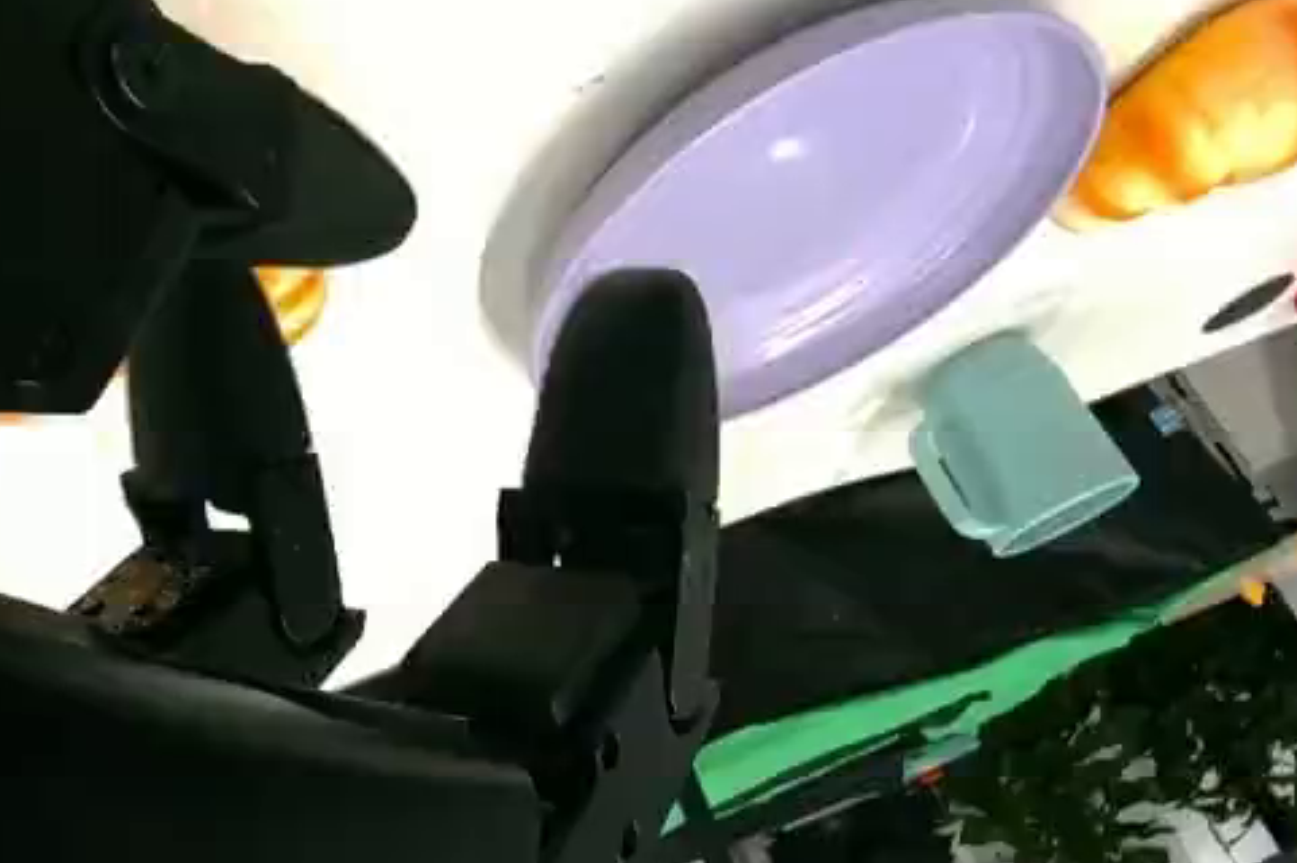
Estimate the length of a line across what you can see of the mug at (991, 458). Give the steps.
Actual size ≈ 8.3 cm
Edge pixels: (934, 497), (1080, 399)
Size in the image = sqrt((1080 - 934)^2 + (497 - 399)^2) = 176 px
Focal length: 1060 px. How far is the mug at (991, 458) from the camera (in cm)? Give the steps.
Depth = focal length * actual size / size in the image = 1060 * 8.3 / 176 = 50.0 cm
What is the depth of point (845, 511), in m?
0.99
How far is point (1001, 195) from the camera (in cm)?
36.0
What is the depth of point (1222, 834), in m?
4.31
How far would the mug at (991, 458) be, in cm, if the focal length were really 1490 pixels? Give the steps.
Depth = focal length * actual size / size in the image = 1490 * 8.3 / 176 = 70.3 cm
